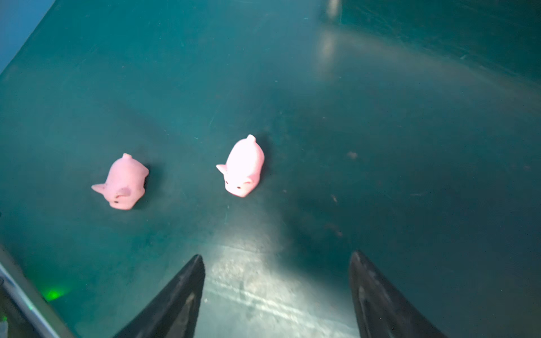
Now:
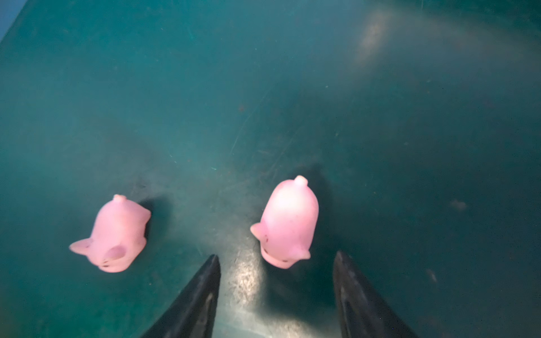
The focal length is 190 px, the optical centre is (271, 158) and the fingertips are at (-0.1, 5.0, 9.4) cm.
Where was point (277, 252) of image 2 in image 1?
[233, 182]
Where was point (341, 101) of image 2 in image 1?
[285, 91]
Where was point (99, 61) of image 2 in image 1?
[109, 61]
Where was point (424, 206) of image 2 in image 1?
[332, 156]
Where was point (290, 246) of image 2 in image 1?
[241, 176]
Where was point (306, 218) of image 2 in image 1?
[253, 161]
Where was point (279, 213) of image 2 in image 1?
[235, 158]
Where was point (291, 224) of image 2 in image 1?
[243, 164]
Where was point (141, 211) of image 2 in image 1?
[142, 167]
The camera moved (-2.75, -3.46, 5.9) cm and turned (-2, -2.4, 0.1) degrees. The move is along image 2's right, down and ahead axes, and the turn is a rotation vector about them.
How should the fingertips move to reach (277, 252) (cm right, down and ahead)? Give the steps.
Same point in image 1: (233, 182)
Lens distortion: small
With the camera's turn undone = (233, 182) rotated by (2, 2.4, -0.1) degrees = (241, 175)
Parallax in y = 175 - 252 = -77 px
Pixels from centre = 175 - 158 = 17 px
Depth = (focal length * move down - pixels from centre * move ahead) / parallax = (190 * (-3.46) - 17 * 5.9) / (-77) = (-657.4 - 100.3) / (-77) = -757.7 / (-77) = 9.8 cm
Right of the camera ~ 0.3 cm
Down from the camera ~ 4.6 cm
From the fingertips = (right, down, depth) - fingertips = (0.3, 4.6, 9.8) - (-0.1, 5.0, 9.4) = (0.4, -0.4, 0.4) cm
Would closing now pinch that exact spot? maybe
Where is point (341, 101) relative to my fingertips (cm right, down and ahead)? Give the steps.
Same point in image 1: (285, 91)
Lens distortion: small
With the camera's turn undone = (285, 91) rotated by (2, 2.4, -0.1) degrees = (293, 83)
Parallax in x = 293 - 341 = -48 px
Pixels from centre = 293 - 271 = 22 px
Depth = (focal length * move right - pixels from centre * move ahead) / parallax = (190 * (-2.75) - 22 * 5.9) / (-48) = (-522.5 - 129.8) / (-48) = -652.3 / (-48) = 13.6 cm
Right of the camera ~ 5.0 cm
Down from the camera ~ -3.8 cm
From the fingertips = (right, down, depth) - fingertips = (5.0, -3.8, 13.6) - (-0.1, 5.0, 9.4) = (5.1, -8.8, 4.2) cm
Would closing now pinch that exact spot? no
